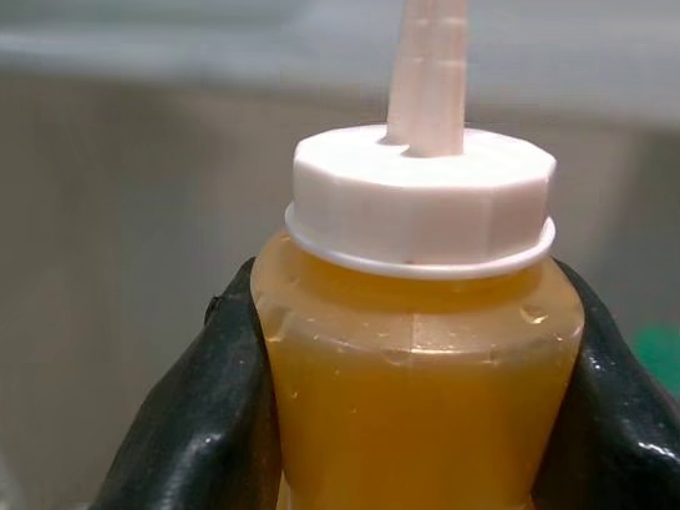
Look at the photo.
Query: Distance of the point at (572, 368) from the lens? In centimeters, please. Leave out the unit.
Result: 6.1
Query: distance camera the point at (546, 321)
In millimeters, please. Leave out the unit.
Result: 60
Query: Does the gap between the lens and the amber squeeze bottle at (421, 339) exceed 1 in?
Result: Yep.
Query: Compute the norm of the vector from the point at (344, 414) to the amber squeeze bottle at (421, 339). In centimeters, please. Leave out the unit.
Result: 1.4
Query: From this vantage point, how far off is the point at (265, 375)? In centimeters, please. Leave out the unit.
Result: 6.2
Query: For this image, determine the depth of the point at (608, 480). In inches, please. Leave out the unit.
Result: 2.2
